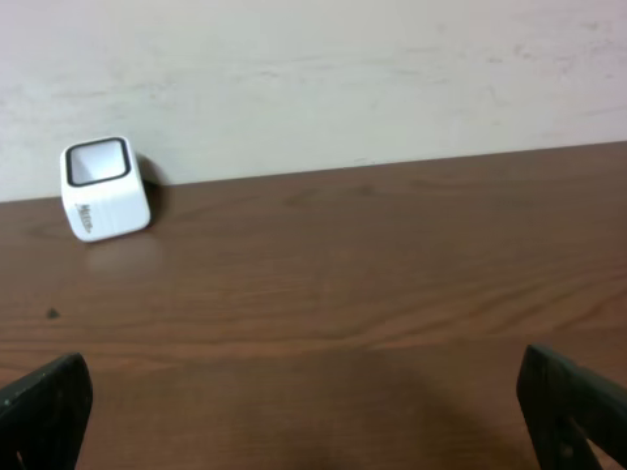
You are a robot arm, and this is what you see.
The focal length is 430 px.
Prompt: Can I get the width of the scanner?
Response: 87 millimeters

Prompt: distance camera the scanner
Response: 468 millimeters

